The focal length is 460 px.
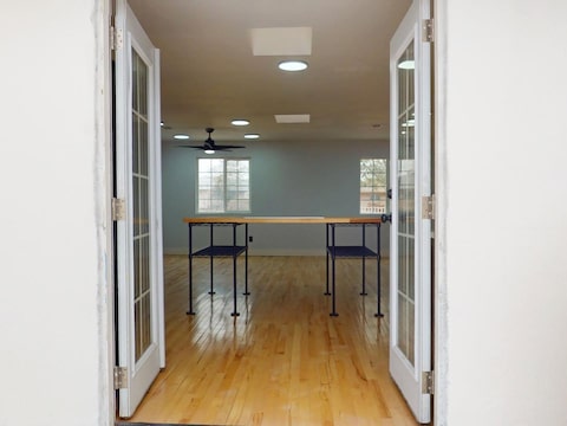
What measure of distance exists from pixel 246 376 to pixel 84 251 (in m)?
1.31

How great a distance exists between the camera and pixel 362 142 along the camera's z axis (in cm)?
886

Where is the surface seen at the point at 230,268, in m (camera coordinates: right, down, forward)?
(-0.85, 0.89, 7.38)

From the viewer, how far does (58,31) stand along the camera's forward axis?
1905 mm

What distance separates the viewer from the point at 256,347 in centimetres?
330

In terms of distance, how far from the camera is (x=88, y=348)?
75.7 inches

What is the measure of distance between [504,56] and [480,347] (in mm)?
1189

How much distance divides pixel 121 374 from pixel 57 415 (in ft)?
0.96

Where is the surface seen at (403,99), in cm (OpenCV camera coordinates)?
(64, -60, 243)

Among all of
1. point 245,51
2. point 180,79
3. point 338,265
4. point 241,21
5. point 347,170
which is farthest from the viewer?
point 347,170

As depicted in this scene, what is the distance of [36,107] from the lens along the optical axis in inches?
75.3

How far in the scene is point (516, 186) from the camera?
1859 mm

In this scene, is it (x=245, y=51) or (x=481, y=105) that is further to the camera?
(x=245, y=51)

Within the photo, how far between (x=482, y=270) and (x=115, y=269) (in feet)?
5.30

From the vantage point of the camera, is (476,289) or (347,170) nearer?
(476,289)

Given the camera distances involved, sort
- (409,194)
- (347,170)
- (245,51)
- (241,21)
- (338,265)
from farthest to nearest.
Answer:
(347,170), (338,265), (245,51), (241,21), (409,194)

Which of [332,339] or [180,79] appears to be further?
[180,79]

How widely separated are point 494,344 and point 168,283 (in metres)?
4.73

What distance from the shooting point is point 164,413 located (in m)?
2.22

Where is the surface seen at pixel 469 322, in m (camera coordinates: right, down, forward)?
(0.77, 0.45, 1.88)

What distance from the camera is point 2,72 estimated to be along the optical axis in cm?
192

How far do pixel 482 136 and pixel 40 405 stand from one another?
7.10 ft

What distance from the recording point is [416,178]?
7.03 ft
